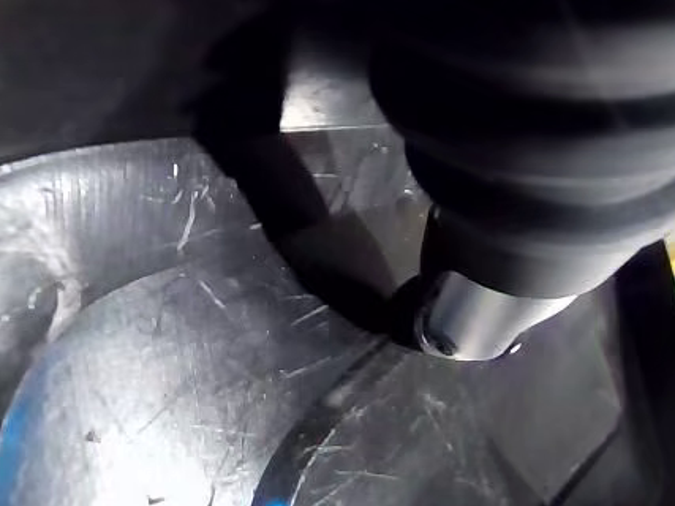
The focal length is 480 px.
> Depth reading at the spot at x=215, y=445? Roughly is fine. Write numbers in words.
eight centimetres
> Depth reading at the glossy shell at x=100, y=430? Roughly is fine. Write numbers in words.
eight centimetres
> Depth reading at the spot at x=81, y=402? Roughly is fine. Write numbers in words.
eight centimetres
> Depth reading at the spot at x=95, y=334? Roughly is fine. Write numbers in words.
eight centimetres
> Depth reading at the spot at x=302, y=456? Roughly is fine. Write numbers in words.
nine centimetres
> Depth reading at the spot at x=177, y=326? Roughly is fine. Write numbers in words.
eight centimetres
